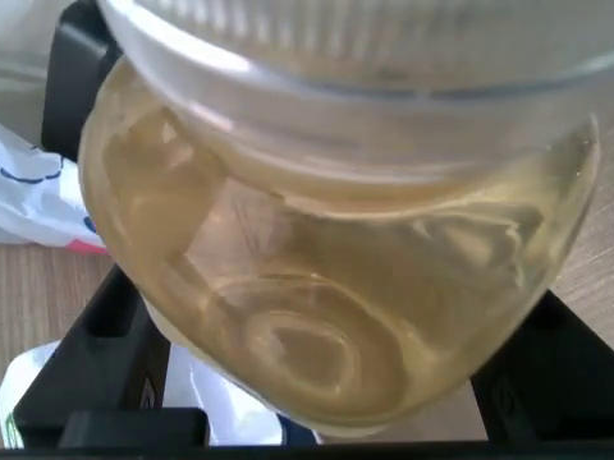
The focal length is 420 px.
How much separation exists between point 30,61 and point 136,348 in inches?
12.23

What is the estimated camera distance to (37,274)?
225 millimetres

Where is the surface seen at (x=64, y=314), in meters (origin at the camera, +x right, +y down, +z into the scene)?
(-0.135, 0.047, 0.221)

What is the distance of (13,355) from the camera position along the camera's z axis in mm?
196

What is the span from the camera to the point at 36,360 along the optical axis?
0.15 metres

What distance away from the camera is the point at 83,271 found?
0.24m

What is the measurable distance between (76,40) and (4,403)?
0.18m

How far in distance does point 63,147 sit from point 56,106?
0.095ft

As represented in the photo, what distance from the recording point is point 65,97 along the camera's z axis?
0.795 feet

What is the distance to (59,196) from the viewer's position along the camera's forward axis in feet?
0.67

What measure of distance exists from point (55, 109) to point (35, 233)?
9.5 cm

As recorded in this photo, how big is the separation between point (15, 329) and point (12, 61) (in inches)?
7.67

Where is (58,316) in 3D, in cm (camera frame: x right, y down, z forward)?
(-13.7, 4.8, 21.9)

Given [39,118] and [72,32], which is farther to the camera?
[39,118]

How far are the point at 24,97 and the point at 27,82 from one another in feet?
0.05

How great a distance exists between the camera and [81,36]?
8.48 inches

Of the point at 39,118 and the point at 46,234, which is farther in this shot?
the point at 39,118

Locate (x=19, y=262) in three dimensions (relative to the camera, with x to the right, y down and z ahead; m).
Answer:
(-0.163, 0.019, 0.223)

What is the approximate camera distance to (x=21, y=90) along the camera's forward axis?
27.8cm

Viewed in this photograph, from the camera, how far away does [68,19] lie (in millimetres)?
214
